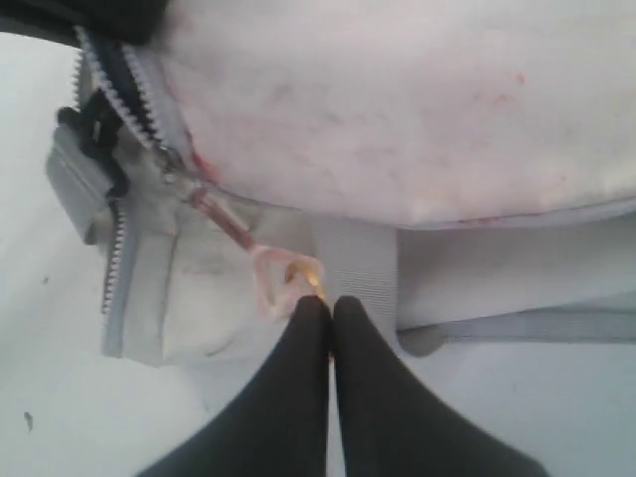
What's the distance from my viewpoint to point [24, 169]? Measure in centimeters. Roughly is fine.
It's roughly 33 cm from the lens.
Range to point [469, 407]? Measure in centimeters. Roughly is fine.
29 cm or so.
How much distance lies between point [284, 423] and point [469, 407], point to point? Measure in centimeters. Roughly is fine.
approx 26 cm
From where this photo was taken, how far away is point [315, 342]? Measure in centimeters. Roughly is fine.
About 9 cm from the camera.
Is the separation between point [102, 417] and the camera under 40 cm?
Yes.
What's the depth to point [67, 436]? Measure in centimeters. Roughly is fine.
Depth: 30 cm.
